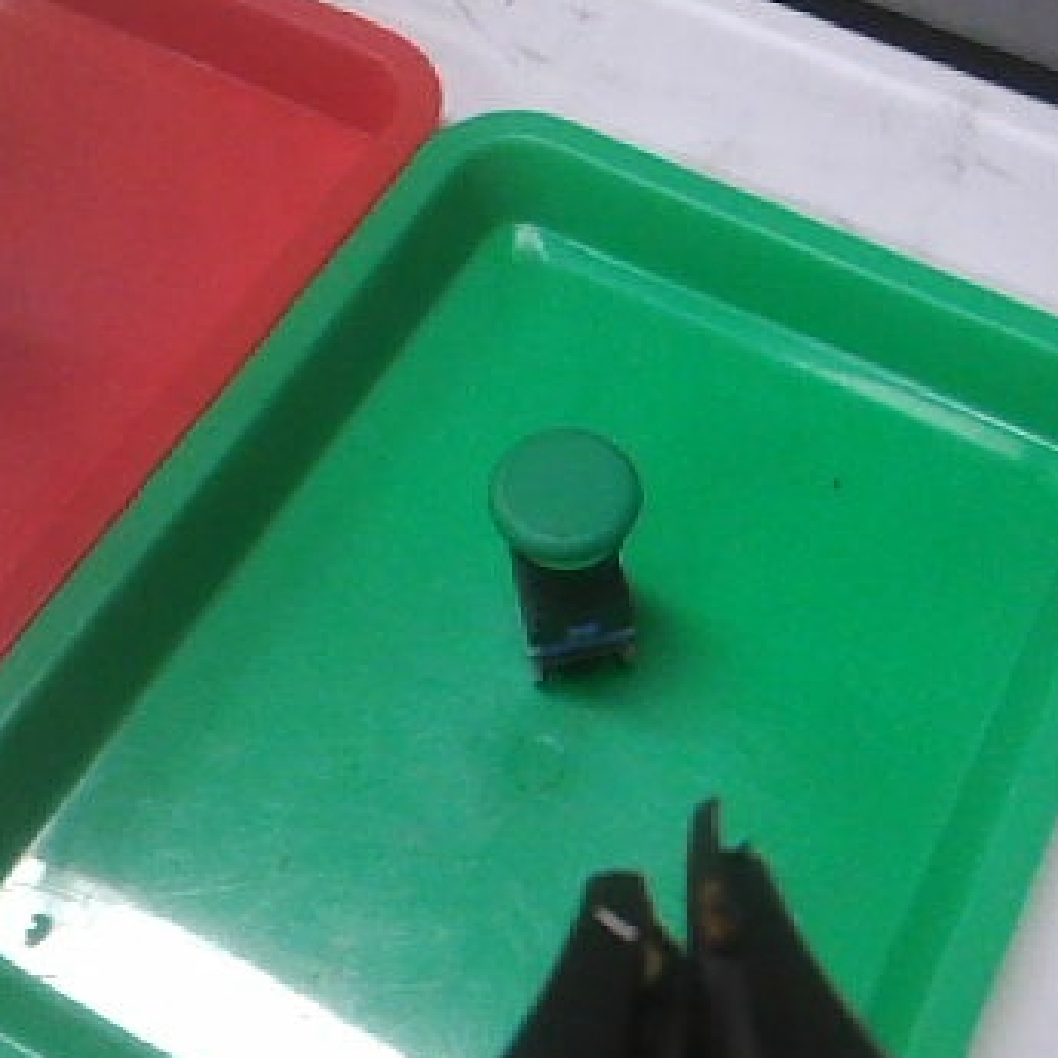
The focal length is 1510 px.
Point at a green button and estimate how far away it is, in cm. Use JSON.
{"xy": [562, 486], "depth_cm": 37.0}
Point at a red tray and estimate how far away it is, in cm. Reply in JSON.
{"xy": [99, 145], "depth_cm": 51.8}
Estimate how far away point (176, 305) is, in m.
0.486
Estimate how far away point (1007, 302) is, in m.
0.466
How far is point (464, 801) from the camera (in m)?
0.408
